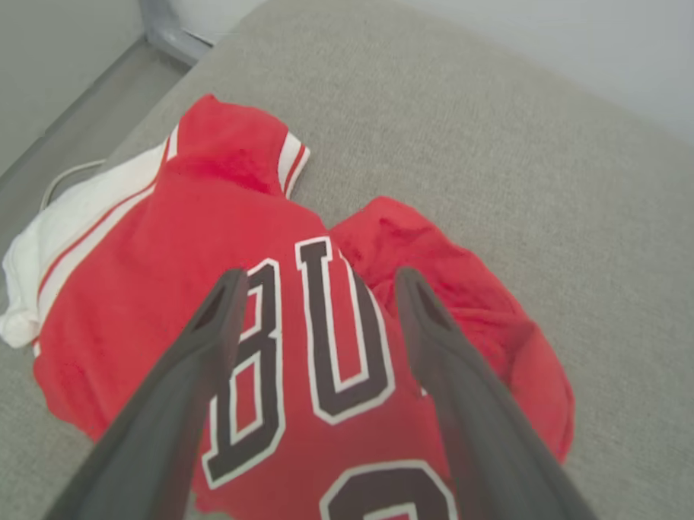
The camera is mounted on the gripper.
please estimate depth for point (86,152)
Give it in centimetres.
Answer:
approx. 56.1 centimetres
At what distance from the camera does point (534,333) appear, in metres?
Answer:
approx. 0.165 metres
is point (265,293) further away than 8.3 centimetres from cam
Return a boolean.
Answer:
true
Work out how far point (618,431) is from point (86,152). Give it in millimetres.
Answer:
approx. 712 millimetres
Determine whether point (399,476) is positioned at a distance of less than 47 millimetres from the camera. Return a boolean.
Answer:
false
